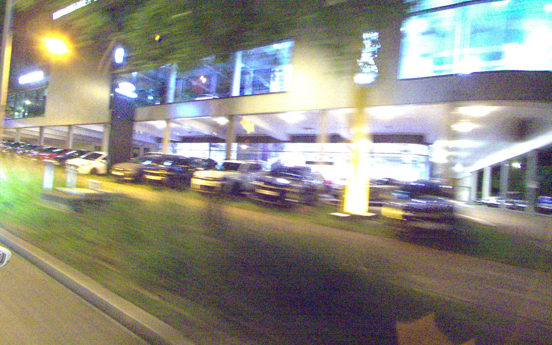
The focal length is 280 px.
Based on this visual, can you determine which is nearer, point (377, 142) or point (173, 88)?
point (173, 88)

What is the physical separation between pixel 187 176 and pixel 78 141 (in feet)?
138

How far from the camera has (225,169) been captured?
4225mm

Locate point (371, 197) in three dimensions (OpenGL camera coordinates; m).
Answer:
(4.69, -0.80, -14.06)

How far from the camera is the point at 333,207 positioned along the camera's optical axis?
43.5ft

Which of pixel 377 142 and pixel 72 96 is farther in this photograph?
pixel 72 96

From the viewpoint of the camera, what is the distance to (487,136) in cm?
1932

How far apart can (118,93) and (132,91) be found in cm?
101

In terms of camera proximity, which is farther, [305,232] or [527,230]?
[527,230]

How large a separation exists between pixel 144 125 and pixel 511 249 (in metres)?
27.3

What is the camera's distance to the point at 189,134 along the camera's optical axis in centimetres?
2958

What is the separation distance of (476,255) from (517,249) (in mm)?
1508

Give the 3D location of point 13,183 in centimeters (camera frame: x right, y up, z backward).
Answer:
(-672, -9, -724)

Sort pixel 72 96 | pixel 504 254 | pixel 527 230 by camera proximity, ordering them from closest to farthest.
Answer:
pixel 504 254
pixel 527 230
pixel 72 96

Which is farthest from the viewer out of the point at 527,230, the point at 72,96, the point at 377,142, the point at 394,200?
the point at 72,96

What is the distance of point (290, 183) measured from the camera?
10.0 m

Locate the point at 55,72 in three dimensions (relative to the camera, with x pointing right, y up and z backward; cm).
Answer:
(-2225, 1041, -2852)

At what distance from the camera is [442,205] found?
7.20m

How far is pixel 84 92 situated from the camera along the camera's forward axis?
1002 inches

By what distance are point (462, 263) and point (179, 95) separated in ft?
21.3

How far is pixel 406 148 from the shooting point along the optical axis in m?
24.6

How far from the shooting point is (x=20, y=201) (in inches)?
246

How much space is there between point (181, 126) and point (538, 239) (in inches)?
963
